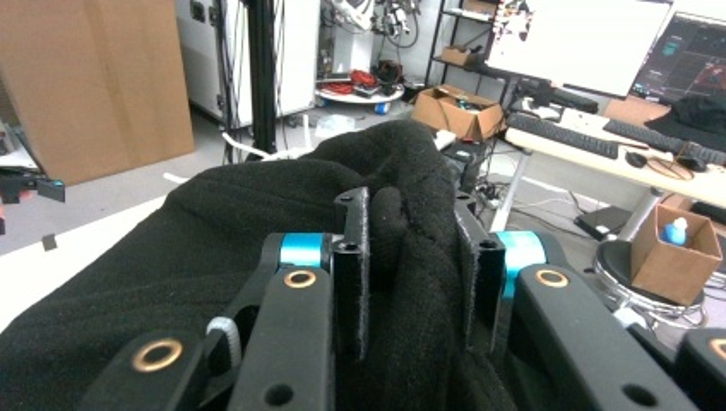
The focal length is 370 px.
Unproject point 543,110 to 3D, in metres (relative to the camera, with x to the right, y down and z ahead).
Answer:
(0.826, -0.432, 1.694)

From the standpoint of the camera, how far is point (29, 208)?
1723 mm

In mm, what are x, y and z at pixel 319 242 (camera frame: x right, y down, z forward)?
(-9, 8, 80)

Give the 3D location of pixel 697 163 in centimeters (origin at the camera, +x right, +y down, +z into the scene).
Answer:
(121.0, -15.0, 133.5)

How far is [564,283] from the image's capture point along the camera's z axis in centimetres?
6.5

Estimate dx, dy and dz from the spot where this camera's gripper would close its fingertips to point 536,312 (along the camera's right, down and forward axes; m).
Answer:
(0.019, 0.011, -0.053)

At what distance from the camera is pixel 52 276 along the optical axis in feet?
2.204

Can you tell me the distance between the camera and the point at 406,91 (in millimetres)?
3371

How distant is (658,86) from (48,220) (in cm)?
268.3

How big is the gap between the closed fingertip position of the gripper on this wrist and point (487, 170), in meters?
2.332

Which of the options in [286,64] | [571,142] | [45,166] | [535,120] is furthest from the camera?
[286,64]

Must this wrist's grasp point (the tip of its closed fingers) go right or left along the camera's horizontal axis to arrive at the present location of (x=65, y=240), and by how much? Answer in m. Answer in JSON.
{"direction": "left", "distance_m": 0.614}

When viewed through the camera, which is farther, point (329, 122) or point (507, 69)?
point (329, 122)

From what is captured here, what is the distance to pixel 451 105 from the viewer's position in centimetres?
268.6

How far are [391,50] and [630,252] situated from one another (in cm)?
280.7

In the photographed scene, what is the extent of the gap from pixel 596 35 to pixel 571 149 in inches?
18.89

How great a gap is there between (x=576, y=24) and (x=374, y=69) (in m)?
2.146

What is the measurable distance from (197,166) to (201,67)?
2.244 feet

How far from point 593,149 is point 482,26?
6.786ft

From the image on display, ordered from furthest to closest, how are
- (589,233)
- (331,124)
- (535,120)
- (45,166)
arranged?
1. (331,124)
2. (589,233)
3. (45,166)
4. (535,120)

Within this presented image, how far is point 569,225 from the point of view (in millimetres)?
2081

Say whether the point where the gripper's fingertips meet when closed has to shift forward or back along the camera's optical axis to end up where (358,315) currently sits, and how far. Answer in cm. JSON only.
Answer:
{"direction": "back", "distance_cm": 3.2}

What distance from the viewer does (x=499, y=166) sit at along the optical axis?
2.637 metres

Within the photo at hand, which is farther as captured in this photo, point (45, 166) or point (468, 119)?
point (468, 119)

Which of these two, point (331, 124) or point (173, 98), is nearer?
point (173, 98)

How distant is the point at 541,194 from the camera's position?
2.345m

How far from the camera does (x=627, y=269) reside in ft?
3.836
